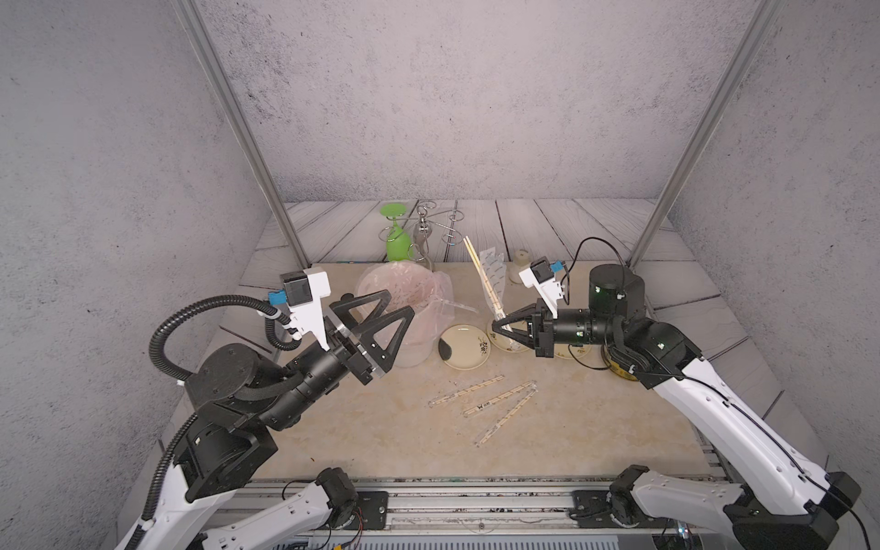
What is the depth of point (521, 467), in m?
0.812
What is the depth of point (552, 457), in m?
0.824
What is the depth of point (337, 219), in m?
1.131
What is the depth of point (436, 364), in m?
0.981
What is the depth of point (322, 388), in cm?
40.3
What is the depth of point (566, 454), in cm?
82.5
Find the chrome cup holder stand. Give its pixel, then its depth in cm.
(424, 222), 92.6 cm
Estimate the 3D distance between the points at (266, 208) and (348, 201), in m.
0.240
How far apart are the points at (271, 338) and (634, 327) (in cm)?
47.8
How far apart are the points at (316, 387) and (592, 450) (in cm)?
71.5
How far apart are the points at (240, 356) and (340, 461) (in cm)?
59.7
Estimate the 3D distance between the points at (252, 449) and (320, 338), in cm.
13.2
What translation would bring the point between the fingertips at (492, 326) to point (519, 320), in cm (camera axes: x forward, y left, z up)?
-3.3, -3.9, 1.4
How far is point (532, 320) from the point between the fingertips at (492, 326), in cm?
7.5
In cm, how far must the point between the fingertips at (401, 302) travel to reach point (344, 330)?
8.3
